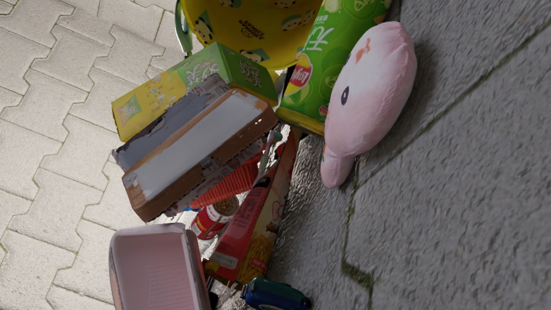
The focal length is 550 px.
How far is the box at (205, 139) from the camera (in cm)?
67.6
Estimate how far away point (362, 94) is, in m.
0.465
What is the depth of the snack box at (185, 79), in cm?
85.6
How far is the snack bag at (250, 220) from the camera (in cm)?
67.0
